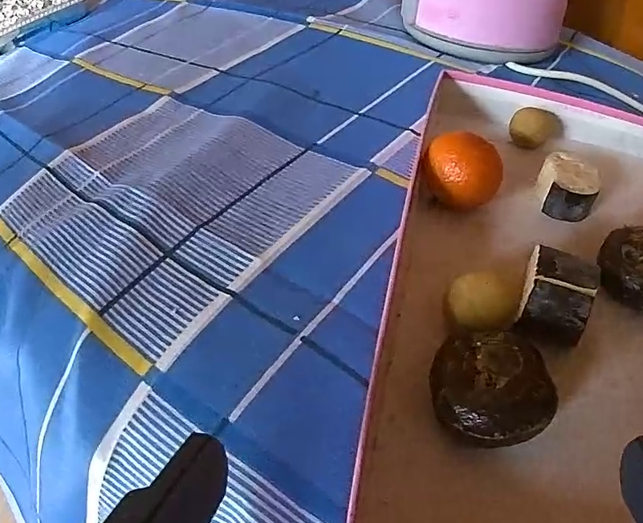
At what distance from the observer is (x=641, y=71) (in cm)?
38.7

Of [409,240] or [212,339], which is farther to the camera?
[409,240]

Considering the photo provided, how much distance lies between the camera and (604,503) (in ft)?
0.440

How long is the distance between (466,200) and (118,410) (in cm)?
17.6

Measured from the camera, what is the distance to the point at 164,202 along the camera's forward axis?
245mm

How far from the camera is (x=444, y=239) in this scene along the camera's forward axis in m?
0.222

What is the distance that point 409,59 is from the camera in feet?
1.201

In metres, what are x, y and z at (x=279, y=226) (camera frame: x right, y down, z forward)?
(-0.020, -0.016, 0.232)

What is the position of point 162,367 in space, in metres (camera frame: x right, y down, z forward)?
(-0.062, 0.039, 0.181)

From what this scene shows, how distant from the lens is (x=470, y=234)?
8.86 inches

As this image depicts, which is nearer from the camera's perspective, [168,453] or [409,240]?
[168,453]

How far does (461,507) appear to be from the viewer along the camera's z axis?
140mm

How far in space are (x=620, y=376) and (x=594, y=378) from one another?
0.041ft

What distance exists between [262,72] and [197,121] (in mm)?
79

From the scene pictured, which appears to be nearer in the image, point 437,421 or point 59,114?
point 437,421

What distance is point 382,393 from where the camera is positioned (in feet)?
0.531

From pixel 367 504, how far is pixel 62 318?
0.499 feet

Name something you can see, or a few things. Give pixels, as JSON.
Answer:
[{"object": "patterned tissue box", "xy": [22, 0]}]
